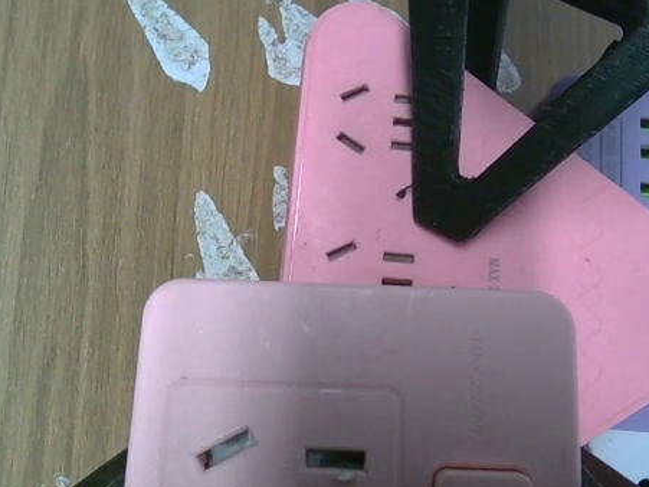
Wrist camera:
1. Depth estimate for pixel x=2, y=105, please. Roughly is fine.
14 centimetres.
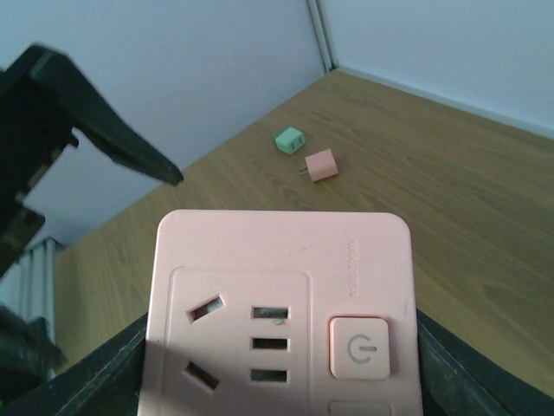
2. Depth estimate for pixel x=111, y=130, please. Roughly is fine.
16 centimetres.
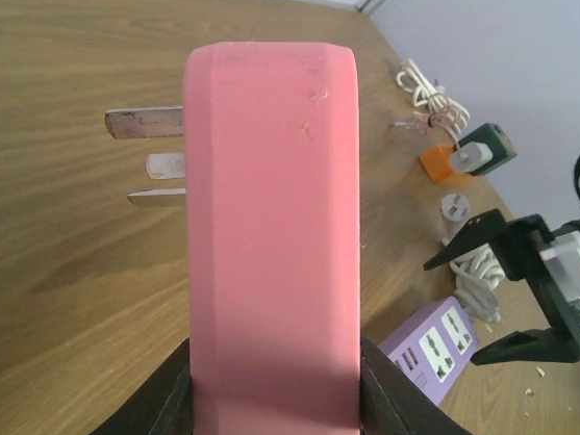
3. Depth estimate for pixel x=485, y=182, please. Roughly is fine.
76 centimetres.
